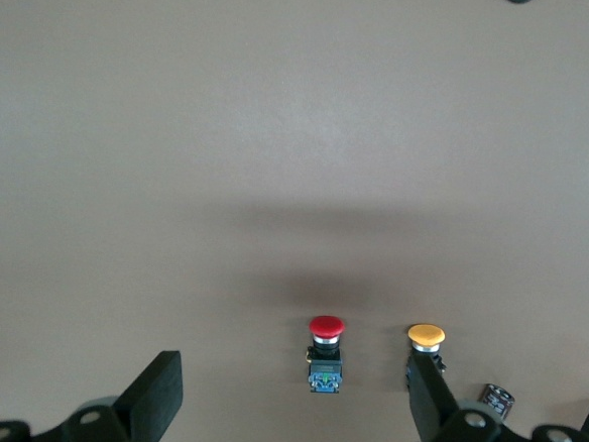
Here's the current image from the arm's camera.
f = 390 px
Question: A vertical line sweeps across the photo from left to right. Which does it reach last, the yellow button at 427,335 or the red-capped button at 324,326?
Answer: the yellow button

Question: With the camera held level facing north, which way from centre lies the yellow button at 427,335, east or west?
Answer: east

